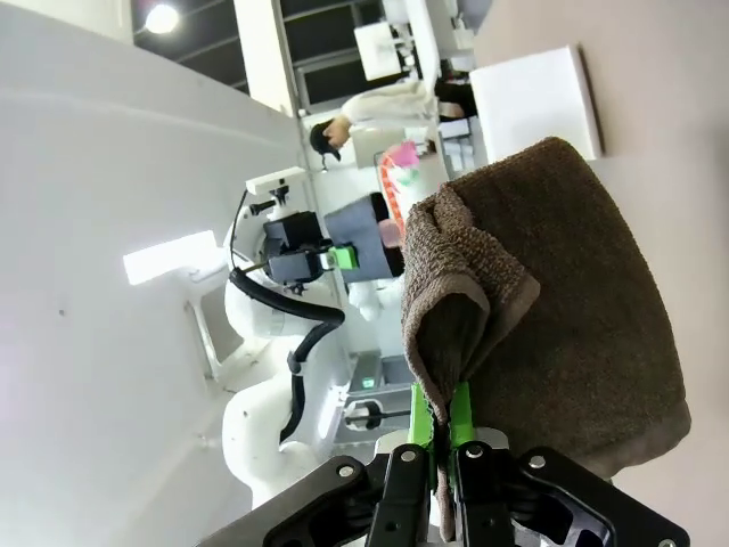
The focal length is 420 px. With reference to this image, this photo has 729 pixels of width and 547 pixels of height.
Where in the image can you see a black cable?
(316, 334)

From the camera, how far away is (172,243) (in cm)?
254.0

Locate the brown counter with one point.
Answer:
[672,113]

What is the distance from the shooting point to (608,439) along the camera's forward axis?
13.6 cm

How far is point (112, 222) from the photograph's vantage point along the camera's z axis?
199.9cm

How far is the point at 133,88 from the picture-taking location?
2247 millimetres

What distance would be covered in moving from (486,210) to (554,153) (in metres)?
0.039

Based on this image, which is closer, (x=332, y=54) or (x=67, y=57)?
(x=67, y=57)

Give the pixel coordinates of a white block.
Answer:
(532, 101)

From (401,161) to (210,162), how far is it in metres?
3.293

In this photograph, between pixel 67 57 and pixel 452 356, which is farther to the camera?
pixel 67 57

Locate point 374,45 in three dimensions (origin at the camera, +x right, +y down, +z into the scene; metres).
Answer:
(0.176, -2.720, 4.148)

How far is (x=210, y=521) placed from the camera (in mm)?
2227

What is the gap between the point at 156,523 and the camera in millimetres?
1788

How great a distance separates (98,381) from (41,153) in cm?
113.9

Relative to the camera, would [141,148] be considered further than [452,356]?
Yes

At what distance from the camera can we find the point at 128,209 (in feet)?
7.032

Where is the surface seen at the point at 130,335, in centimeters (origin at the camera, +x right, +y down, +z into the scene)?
(-123.2, 26.5, 200.8)

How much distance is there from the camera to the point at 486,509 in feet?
0.266

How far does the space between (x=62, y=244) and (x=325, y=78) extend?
15.254ft

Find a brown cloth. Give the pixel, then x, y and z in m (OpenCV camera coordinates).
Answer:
[558,332], at (0.075, 0.017, 0.143)
